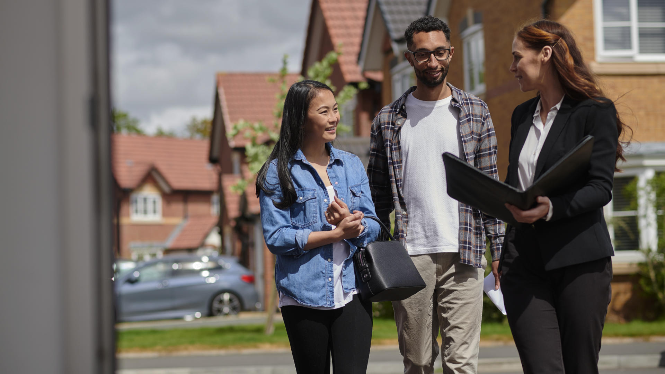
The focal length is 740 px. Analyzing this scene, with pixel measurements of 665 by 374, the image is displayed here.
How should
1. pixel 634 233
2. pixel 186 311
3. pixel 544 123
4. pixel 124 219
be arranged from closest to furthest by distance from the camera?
1. pixel 544 123
2. pixel 634 233
3. pixel 186 311
4. pixel 124 219

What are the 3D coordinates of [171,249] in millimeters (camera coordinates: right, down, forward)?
(-10498, 4102, 48062)

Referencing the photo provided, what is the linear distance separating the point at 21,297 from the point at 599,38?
41.7ft

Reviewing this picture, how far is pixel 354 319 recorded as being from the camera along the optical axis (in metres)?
3.42

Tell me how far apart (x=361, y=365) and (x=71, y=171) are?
1.85 meters

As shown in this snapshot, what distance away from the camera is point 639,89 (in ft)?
43.1

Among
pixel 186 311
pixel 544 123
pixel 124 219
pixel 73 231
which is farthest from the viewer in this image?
pixel 124 219

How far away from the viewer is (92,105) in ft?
6.70

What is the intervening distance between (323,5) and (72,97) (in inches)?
960

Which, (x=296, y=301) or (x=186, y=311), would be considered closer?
(x=296, y=301)

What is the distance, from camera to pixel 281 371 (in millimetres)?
9211

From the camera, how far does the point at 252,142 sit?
44.5ft

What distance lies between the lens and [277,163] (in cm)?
355

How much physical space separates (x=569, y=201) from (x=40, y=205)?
2025 mm

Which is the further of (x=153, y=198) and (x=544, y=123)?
(x=153, y=198)

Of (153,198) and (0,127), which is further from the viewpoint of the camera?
(153,198)

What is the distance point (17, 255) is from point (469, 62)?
15.5 meters

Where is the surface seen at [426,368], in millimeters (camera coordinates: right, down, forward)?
(500, 968, 3934)

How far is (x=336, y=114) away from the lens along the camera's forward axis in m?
3.58

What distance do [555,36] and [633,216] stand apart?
11.2 m

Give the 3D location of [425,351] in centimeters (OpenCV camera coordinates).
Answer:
(50, 88, 393)

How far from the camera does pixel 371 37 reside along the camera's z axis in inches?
824

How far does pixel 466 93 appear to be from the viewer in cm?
407
